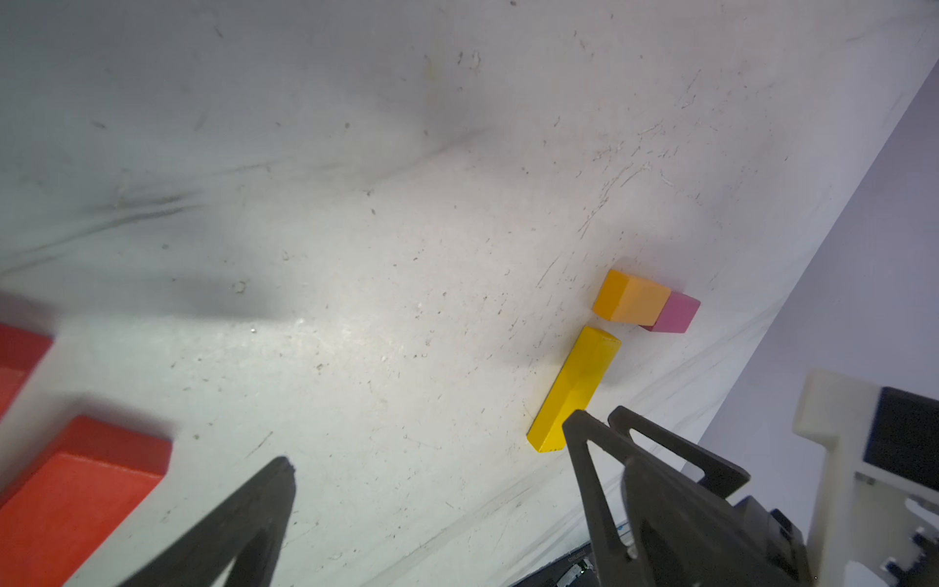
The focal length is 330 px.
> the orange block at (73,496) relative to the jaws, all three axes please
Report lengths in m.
In the tool frame, the orange block at (73,496) is offset from the fingertips by 0.116m to the left, 0.008m down and 0.001m back.
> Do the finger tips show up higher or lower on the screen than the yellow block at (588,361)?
The finger tips are lower in the picture.
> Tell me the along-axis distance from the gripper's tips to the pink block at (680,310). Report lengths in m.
For the fingertips to be even with the pink block at (680,310), the arm must advance 0.162m.
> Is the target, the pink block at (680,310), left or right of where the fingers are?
To bring the tool in line with the pink block at (680,310), nudge it right.
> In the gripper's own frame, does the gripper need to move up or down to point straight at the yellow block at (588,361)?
In the gripper's own frame, the vertical direction toward the yellow block at (588,361) is down.
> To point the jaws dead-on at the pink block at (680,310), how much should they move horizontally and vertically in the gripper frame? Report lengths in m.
To line the gripper up with the pink block at (680,310) in its own frame, it should move 0.172m to the right and 0.043m down.
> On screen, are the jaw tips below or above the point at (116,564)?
In the photo, the jaw tips are above the point at (116,564).
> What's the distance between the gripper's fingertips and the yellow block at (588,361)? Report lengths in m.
Distance from the fingertips to the yellow block at (588,361): 0.150m.
